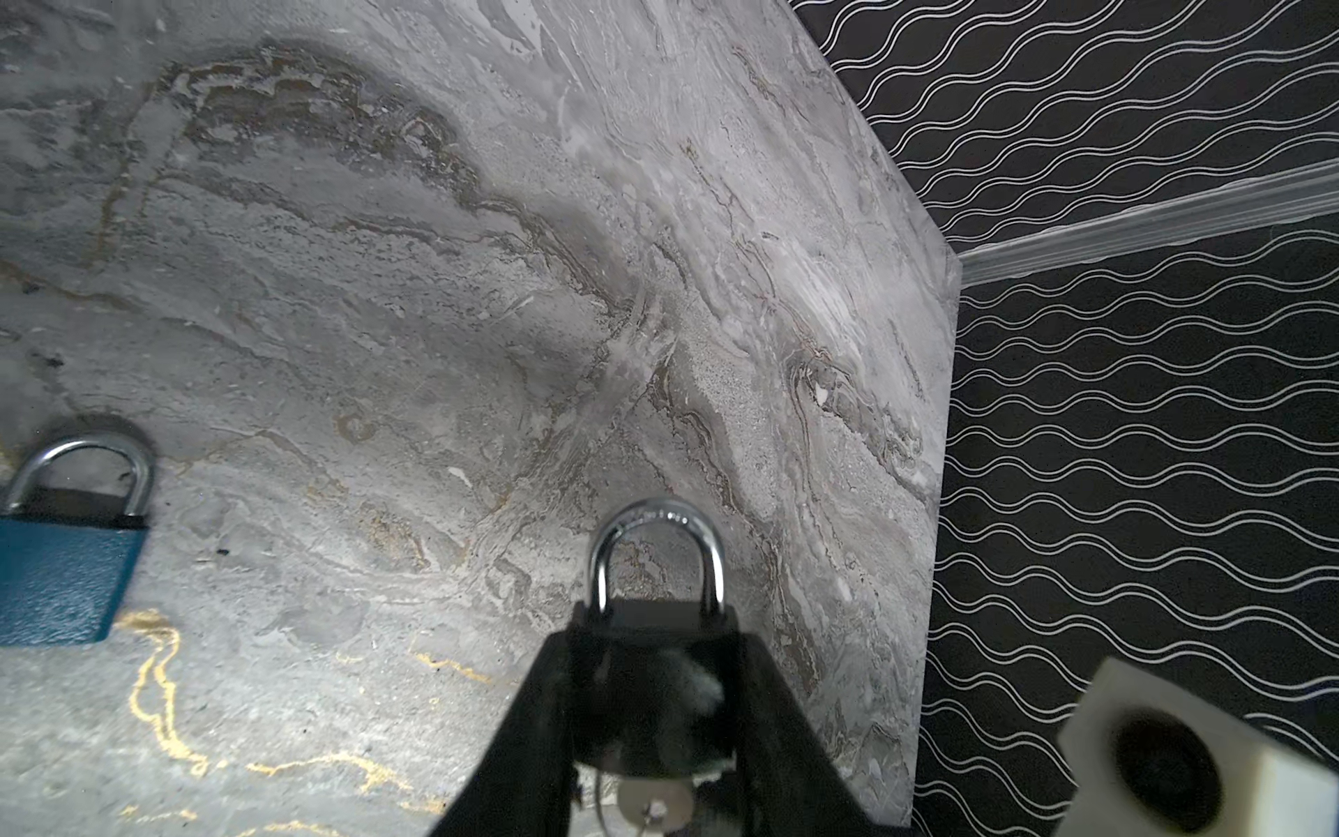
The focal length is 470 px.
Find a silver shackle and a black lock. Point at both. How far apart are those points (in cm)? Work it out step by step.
Silver shackle: pixel (708, 542), depth ≈ 8.8 cm
Black lock: pixel (653, 652), depth ≈ 8.2 cm
Gap in the image plane ≈ 2.0 cm
Depth gap = 8.8 - 8.2 = 0.6 cm
Straight-line distance = √(gap in the image plane² + depth gap²) = √(2.0² + 0.6²) = 2.1 cm
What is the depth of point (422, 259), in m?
0.231
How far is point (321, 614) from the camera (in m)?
0.200
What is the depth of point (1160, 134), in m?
0.500
